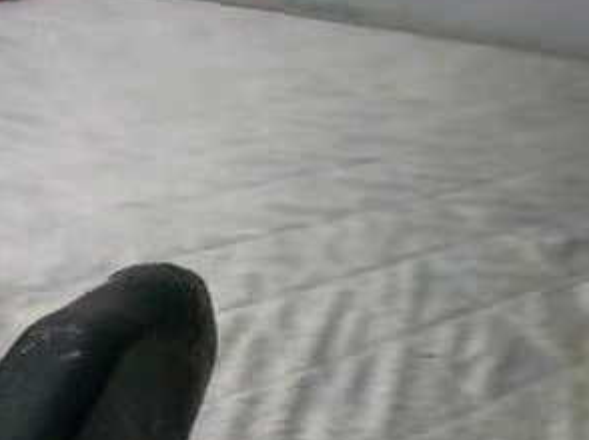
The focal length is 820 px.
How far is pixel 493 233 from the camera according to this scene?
31.94 inches

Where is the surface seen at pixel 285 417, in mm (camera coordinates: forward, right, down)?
(586, -6, 142)

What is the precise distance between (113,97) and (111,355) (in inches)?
40.16

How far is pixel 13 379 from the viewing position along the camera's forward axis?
0.07 meters

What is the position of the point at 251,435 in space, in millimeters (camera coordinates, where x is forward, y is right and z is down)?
(571, -29, 150)

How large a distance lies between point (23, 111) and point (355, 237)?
455 mm

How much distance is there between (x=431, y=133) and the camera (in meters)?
1.01

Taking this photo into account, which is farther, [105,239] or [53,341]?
[105,239]

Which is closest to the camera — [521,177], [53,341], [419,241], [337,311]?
[53,341]

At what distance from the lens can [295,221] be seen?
0.82m

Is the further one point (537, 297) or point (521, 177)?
point (521, 177)

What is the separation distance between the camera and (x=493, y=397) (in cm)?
60.7

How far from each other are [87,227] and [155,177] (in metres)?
0.11

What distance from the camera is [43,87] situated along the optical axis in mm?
1076

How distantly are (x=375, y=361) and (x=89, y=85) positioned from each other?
61.7cm

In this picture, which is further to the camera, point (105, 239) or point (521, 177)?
point (521, 177)

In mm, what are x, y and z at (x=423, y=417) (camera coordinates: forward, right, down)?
(587, 95, 145)

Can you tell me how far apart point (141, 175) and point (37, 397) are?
836 mm

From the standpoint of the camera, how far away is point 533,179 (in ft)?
2.99

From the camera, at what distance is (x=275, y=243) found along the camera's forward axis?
782 mm

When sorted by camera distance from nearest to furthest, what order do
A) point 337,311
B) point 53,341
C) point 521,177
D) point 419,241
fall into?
point 53,341
point 337,311
point 419,241
point 521,177

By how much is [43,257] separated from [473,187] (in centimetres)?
44.5

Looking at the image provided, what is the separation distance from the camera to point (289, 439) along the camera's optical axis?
22.41 inches
